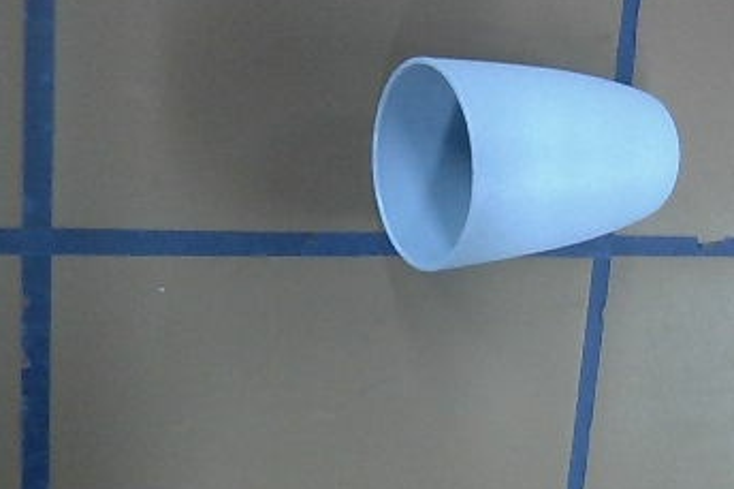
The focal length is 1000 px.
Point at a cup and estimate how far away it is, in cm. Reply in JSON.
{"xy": [502, 159], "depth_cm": 34.4}
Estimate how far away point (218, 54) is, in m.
0.37
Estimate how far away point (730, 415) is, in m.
0.52
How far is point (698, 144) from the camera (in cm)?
47.3
